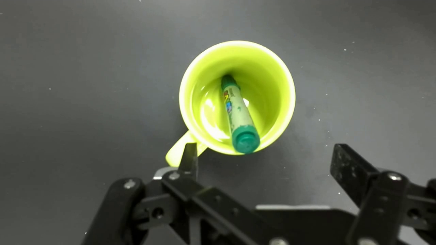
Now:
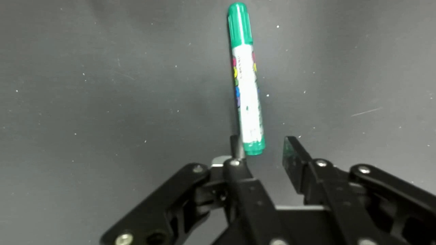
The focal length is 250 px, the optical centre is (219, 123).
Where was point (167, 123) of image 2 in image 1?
out of view
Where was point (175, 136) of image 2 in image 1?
out of view
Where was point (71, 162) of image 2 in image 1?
out of view
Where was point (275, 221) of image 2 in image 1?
on the gripper
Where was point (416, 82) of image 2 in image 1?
out of view
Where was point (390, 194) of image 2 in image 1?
on the gripper
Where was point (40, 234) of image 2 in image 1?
out of view
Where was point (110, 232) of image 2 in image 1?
on the gripper
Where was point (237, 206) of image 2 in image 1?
on the gripper
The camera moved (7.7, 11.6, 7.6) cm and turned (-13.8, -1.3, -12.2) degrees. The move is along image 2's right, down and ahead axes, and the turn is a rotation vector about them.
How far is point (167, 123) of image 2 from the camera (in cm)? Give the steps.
Match in image 1: out of view, so can't triangulate
Depth by eye ≈ 22.4 cm
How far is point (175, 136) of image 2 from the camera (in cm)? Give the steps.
Match in image 1: out of view, so can't triangulate
Depth by eye ≈ 22.5 cm
